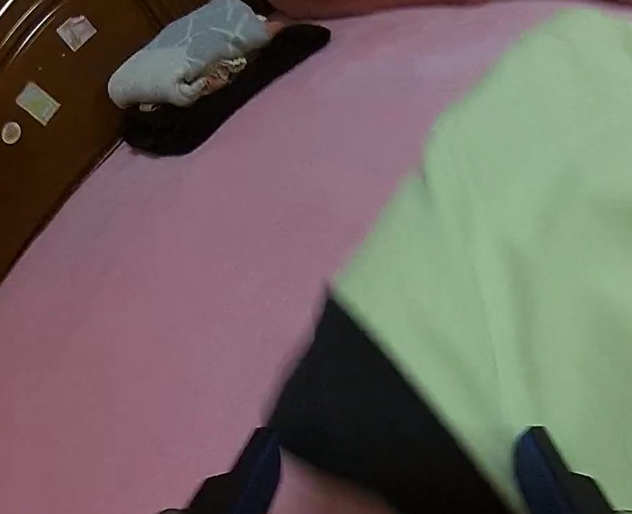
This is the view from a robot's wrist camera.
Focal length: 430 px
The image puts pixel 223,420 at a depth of 26cm.
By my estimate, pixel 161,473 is 25cm from the camera.
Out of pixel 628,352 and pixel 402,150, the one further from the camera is pixel 402,150.
